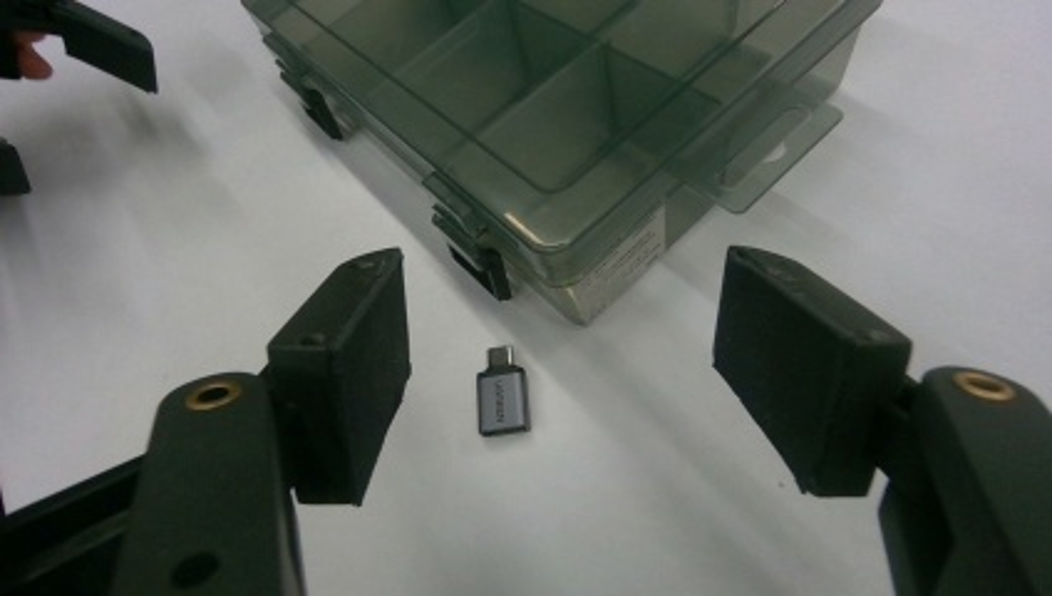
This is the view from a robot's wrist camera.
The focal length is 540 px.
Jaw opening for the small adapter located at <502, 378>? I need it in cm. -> approximately 1.3 cm
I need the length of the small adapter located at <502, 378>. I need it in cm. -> approximately 2.6 cm
